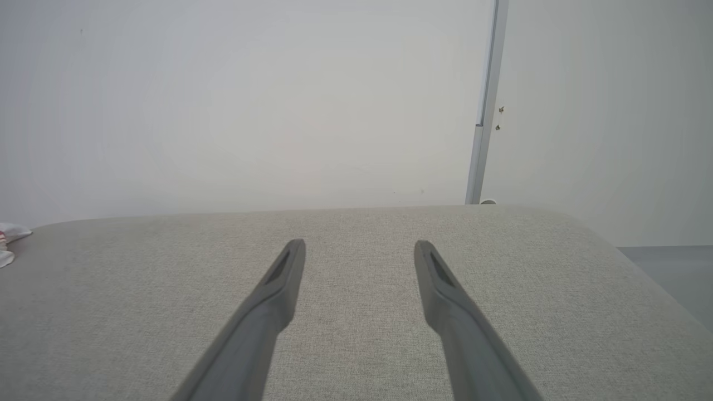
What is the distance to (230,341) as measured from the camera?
0.223ft

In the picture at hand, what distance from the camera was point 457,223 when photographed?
411mm

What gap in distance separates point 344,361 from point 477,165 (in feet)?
1.85

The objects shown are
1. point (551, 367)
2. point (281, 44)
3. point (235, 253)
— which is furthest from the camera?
point (281, 44)

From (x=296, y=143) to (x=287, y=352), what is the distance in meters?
0.46

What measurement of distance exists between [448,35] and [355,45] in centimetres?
18.0

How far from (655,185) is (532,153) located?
14.01 inches

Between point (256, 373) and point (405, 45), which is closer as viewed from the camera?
point (256, 373)

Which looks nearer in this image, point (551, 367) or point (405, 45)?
point (551, 367)

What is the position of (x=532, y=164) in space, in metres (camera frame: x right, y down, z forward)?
(0.427, -0.085, 0.663)

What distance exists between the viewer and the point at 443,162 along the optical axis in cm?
62.8

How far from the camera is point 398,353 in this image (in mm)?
232

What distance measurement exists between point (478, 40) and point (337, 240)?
0.48 m

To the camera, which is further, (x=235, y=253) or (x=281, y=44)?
(x=281, y=44)

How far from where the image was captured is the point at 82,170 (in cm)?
64.5

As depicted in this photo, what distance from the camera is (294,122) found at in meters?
0.59

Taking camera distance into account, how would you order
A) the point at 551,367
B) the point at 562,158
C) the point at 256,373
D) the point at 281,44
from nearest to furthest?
the point at 256,373 < the point at 551,367 < the point at 281,44 < the point at 562,158

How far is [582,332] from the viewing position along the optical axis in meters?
0.24

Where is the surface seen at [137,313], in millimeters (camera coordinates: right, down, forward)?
(-231, 121, 286)

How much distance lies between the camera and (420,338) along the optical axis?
0.24 metres

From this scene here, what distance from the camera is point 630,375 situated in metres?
0.21

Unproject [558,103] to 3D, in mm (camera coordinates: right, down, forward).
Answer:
(448, -212, 601)

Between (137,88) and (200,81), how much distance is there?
14.0 cm
